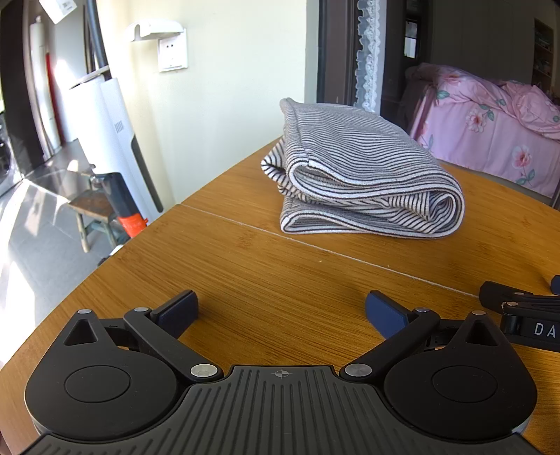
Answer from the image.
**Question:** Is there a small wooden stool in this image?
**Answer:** Yes

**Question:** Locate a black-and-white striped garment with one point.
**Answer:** column 364, row 175

